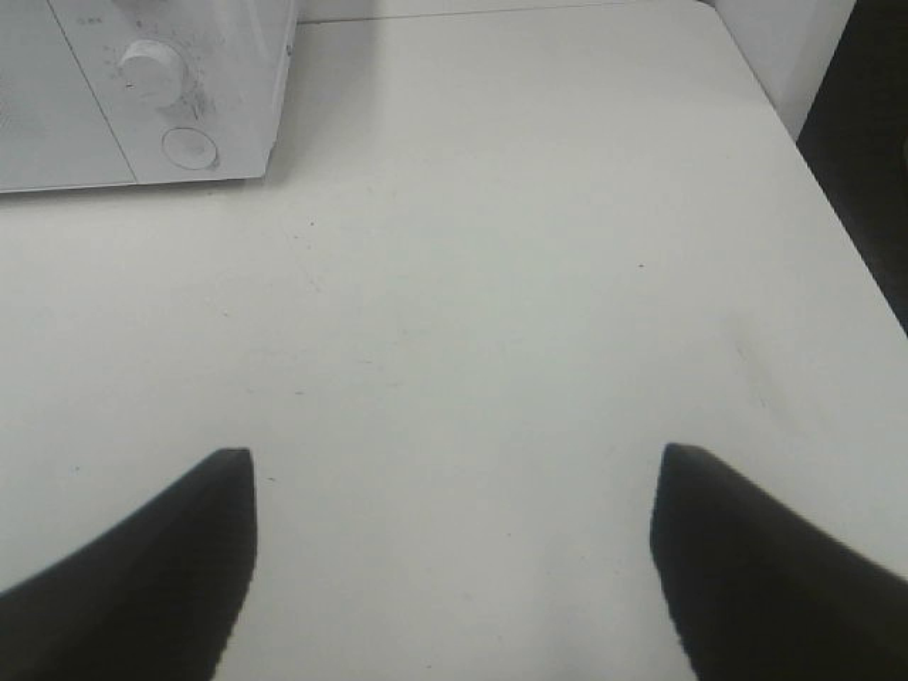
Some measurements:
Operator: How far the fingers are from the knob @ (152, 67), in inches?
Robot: 15.6 in.
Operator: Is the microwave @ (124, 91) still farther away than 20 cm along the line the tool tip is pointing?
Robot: Yes.
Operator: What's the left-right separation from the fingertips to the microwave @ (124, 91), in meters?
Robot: 0.203 m to the left.
